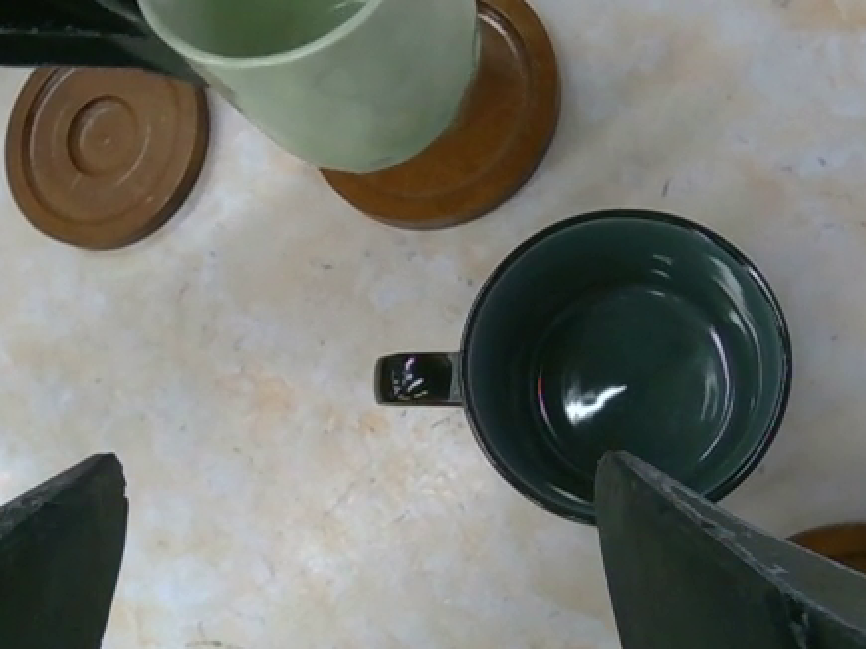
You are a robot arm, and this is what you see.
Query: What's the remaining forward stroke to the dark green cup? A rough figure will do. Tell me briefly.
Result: Around 12 cm to go.
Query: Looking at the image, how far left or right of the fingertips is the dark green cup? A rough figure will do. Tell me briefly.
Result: Estimate: 9 cm right.
